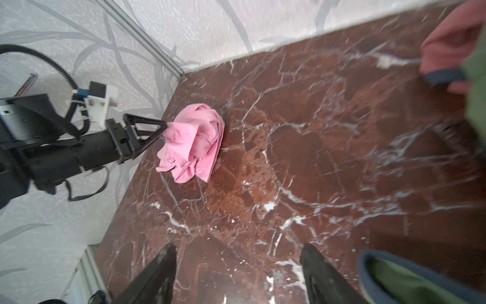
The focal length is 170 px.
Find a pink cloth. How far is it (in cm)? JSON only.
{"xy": [188, 153], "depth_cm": 38.0}
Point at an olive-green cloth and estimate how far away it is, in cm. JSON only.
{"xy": [407, 287], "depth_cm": 15.9}
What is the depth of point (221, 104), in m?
0.490
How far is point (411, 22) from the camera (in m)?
0.280
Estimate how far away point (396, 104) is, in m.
0.248
